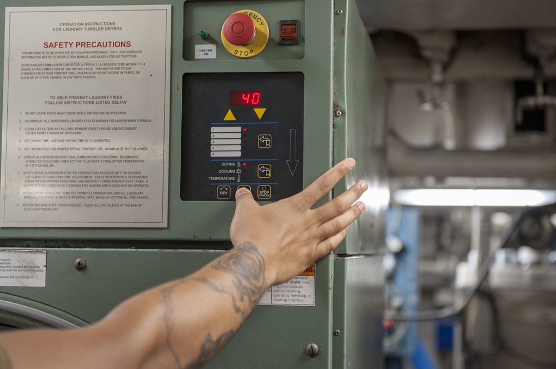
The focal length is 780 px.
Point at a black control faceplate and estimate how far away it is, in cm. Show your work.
Location: (241, 135)
Opposite edges: (207, 200), (276, 72)
Span in pixels = sqrt((276 - 207)^2 + (200 - 72)^2) = 145 px
Actual span ≈ 18.0 cm
Distance = focal length * actual span / span in pixels = 780 * 18.0 / 145 = 96.8 cm
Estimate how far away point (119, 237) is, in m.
0.97
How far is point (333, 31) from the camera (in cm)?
97.2
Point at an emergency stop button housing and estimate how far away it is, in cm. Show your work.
Location: (244, 33)
Opposite edges: (231, 54), (258, 13)
Span in pixels = sqrt((258 - 231)^2 + (54 - 13)^2) = 49 px
Actual span ≈ 6.0 cm
Distance = focal length * actual span / span in pixels = 780 * 6.0 / 49 = 95.5 cm
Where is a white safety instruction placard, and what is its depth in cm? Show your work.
Location: (293, 291)
Opposite edges: (259, 304), (314, 283)
Span in pixels = sqrt((314 - 259)^2 + (304 - 283)^2) = 59 px
Actual span ≈ 7.2 cm
Distance = focal length * actual span / span in pixels = 780 * 7.2 / 59 = 95.2 cm
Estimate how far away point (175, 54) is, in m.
0.98
